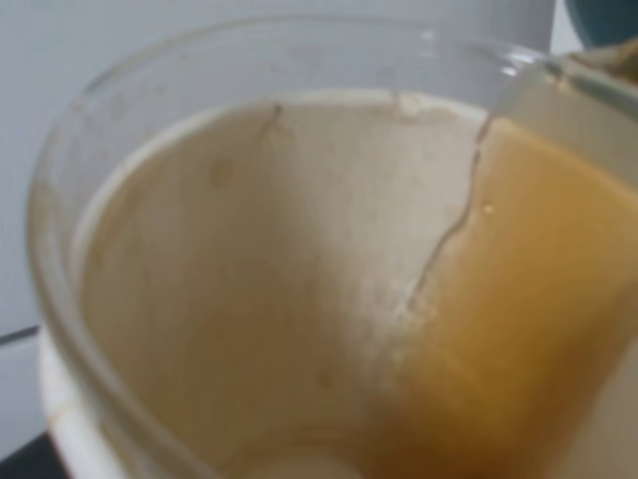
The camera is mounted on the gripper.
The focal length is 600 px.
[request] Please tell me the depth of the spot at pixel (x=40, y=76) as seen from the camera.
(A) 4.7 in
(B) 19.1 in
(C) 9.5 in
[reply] (C) 9.5 in
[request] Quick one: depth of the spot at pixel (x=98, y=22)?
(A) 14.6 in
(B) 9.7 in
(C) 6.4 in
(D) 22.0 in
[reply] (B) 9.7 in
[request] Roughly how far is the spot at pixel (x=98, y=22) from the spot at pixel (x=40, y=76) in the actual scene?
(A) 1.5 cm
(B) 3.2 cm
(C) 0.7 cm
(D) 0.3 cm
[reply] (B) 3.2 cm
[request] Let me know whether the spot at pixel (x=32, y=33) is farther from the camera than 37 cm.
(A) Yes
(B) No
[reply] (B) No
